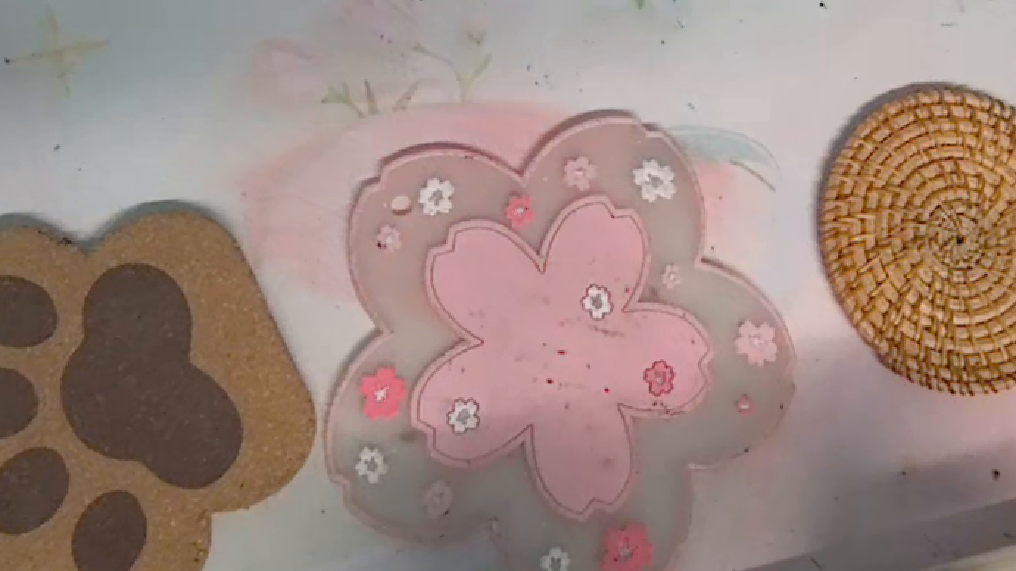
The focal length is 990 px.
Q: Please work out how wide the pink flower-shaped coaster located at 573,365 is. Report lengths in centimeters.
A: 14.7 cm
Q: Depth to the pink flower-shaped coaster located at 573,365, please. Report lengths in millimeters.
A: 327 mm
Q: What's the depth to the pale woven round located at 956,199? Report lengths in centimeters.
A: 36.2 cm
